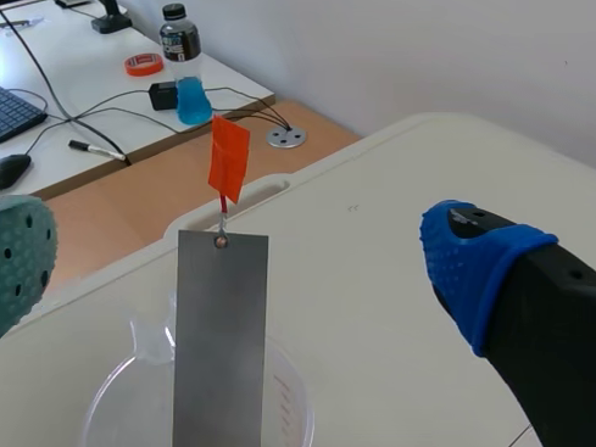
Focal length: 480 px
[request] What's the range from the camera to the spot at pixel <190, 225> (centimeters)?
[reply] 41.0 cm
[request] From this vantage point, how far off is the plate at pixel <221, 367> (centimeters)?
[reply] 21.6 cm
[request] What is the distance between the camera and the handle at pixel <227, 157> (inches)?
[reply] 7.7 in
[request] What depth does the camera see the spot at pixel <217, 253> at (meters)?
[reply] 0.211 m
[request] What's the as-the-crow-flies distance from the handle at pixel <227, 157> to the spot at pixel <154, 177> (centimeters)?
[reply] 67.9 cm
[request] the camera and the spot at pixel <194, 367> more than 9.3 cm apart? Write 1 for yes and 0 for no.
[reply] 1
